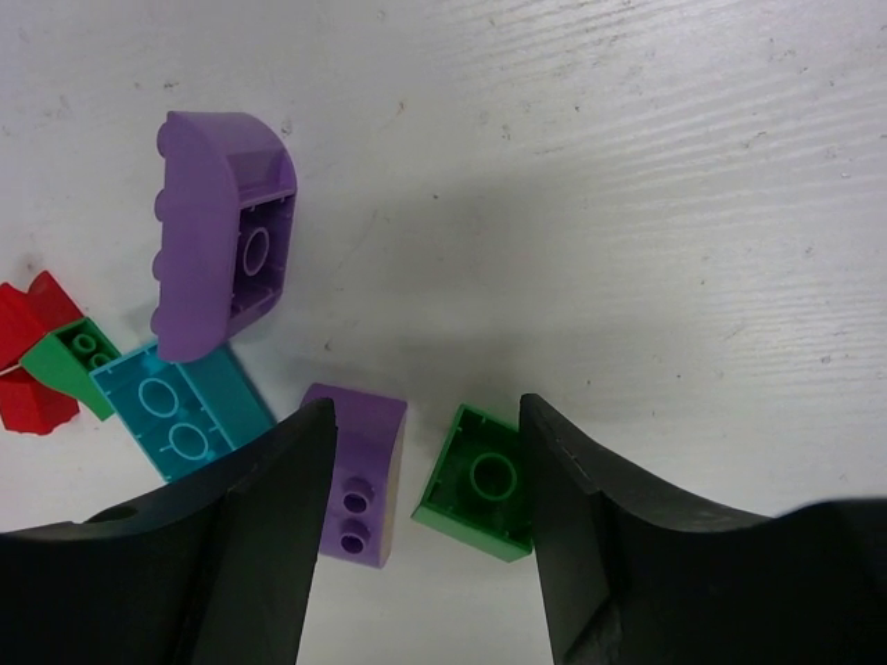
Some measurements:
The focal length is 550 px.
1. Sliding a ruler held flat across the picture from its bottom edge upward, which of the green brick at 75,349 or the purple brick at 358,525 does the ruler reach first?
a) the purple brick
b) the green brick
a
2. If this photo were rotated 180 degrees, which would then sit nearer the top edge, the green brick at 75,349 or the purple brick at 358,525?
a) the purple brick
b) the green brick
a
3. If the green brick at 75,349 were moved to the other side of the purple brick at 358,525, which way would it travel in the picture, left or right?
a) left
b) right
b
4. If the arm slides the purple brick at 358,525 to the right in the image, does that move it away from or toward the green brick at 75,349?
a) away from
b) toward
a
